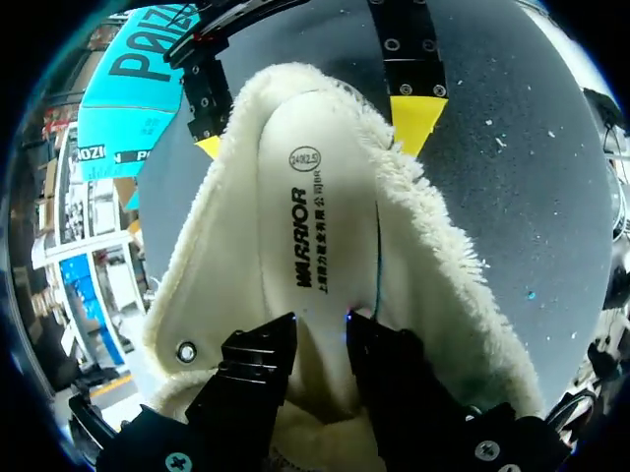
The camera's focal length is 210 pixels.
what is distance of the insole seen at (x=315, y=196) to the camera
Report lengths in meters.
0.090
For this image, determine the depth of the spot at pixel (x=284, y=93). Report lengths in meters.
0.075
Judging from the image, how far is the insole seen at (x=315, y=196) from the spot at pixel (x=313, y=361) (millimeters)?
95
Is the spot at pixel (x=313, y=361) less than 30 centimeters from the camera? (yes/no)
Yes
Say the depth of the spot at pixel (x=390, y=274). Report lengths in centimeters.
8.9
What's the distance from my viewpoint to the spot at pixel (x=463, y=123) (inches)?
2.8
